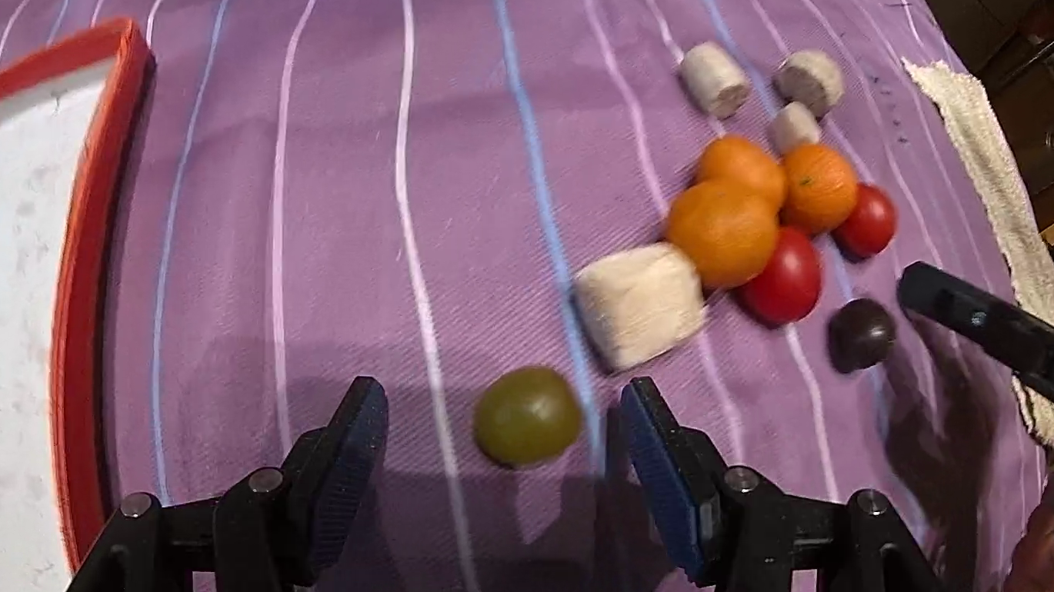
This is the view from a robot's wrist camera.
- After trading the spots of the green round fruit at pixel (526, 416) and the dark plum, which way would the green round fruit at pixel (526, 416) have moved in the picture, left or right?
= right
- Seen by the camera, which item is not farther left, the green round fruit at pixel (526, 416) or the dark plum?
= the dark plum
